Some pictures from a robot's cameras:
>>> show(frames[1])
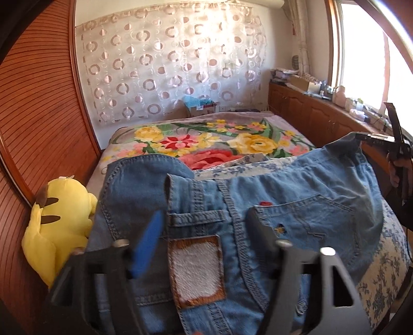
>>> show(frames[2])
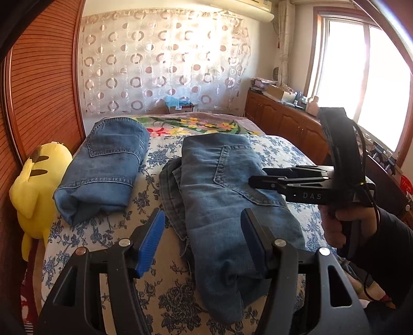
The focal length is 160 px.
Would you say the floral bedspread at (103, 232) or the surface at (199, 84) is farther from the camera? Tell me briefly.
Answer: The surface at (199, 84) lies farther out.
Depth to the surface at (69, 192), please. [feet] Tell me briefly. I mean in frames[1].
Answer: Roughly 1.2 feet.
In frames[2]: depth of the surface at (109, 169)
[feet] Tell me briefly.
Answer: I'd estimate 0.8 feet.
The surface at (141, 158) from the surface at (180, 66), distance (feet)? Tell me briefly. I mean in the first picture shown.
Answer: Best guess: 5.9 feet.
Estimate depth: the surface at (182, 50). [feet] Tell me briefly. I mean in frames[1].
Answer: Estimated at 4.6 feet.
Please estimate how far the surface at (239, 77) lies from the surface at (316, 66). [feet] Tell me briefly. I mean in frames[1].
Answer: They're about 3.5 feet apart.
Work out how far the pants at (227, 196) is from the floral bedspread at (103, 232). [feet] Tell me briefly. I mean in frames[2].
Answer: roughly 0.6 feet
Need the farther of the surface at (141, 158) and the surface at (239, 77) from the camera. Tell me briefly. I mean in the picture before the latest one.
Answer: The surface at (239, 77), I'd say.
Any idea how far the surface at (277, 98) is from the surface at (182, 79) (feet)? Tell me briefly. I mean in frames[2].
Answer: They're about 4.1 feet apart.
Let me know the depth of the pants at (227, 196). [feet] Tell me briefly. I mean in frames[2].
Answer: Estimated at 0.7 feet.
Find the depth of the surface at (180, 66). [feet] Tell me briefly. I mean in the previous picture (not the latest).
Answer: The surface at (180, 66) sits about 5.1 feet away.
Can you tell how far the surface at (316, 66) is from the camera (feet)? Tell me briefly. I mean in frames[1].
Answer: The depth is 4.2 feet.
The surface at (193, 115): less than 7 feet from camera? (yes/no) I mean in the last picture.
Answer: yes
